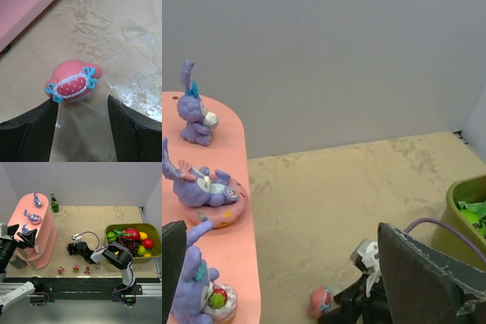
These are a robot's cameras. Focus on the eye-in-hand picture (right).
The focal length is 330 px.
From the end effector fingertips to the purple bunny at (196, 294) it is 9 cm.
